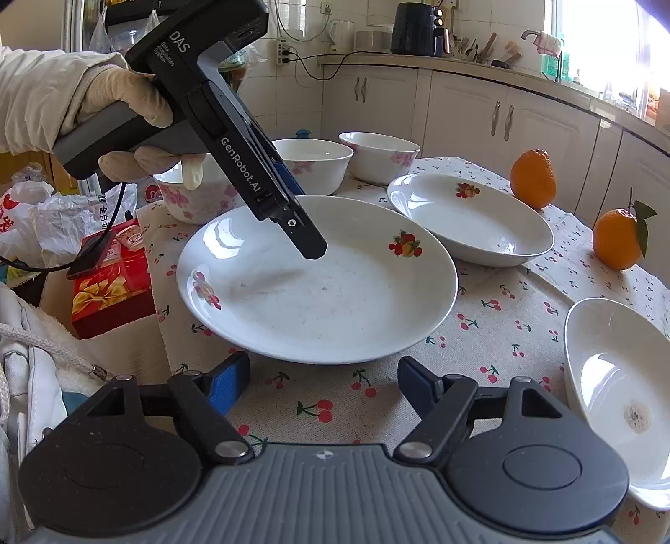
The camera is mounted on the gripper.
**Question:** point x=284, y=89 or point x=503, y=203 nearer to camera
**Answer:** point x=503, y=203

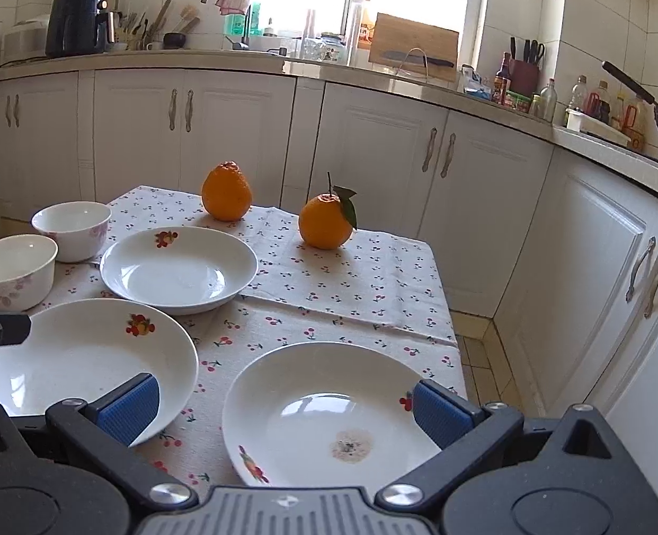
**Question:** point x=186, y=128 or point x=499, y=45 nearer to camera
**Answer:** point x=186, y=128

